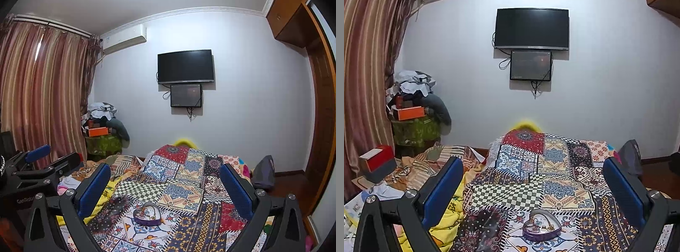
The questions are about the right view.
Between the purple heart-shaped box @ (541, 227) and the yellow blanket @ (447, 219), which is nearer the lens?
The closer one is the purple heart-shaped box.
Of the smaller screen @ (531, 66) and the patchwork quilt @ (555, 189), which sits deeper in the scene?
I think the smaller screen.
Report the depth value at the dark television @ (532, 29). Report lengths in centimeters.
Depth: 150.7 cm.
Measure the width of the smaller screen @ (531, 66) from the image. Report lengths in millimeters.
Roughly 389 mm.
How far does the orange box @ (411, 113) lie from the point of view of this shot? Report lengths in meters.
The depth is 1.280 m.
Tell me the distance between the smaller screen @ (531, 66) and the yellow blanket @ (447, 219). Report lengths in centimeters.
It's about 141.7 cm.
